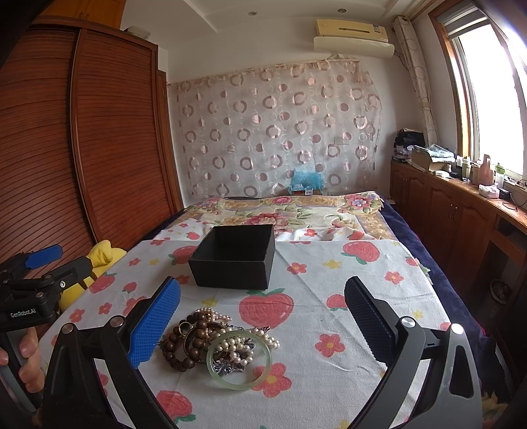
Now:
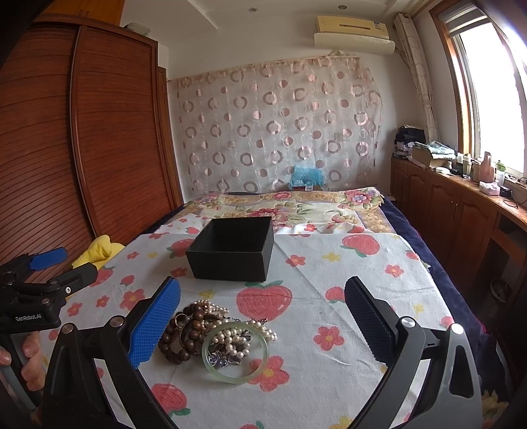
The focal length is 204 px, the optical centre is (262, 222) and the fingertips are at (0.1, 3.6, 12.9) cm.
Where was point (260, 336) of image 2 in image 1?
[263, 343]
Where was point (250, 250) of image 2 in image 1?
[252, 259]
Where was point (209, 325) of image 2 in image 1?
[213, 333]
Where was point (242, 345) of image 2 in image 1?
[246, 352]
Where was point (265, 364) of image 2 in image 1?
[268, 371]
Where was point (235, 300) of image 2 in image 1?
[237, 308]
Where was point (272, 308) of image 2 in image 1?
[274, 316]
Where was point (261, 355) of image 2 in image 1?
[264, 362]
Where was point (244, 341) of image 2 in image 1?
[247, 349]
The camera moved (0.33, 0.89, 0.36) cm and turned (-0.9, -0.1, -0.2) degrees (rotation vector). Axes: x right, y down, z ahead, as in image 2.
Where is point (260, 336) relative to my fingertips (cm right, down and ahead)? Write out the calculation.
Same point in image 1: (263, 343)
Lens distortion: too large to triangulate
Estimated depth ≈ 19.9 cm
Right of the camera ≈ -0.2 cm
Down from the camera ≈ 12.5 cm
Offset = (right, down, depth) − fingertips = (-0.2, 12.5, 19.9) − (0.1, 3.6, 12.9) = (-0.3, 8.9, 7.0) cm
Between the fingers? no
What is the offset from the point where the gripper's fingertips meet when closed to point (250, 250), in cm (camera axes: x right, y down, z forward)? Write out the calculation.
Same point in image 1: (252, 259)
Lens distortion: small
Corrected for the turn = (252, 259) rotated by (0.9, 0.1, 0.2) degrees = (252, 256)
Shift in y = 256 − 250 = 6 px, too small to triangulate
Estimated depth ≈ 38.4 cm
Right of the camera ≈ -2.4 cm
Down from the camera ≈ 5.4 cm
Offset = (right, down, depth) − fingertips = (-2.4, 5.4, 38.4) − (0.1, 3.6, 12.9) = (-2.5, 1.8, 25.5) cm
Between the fingers? no
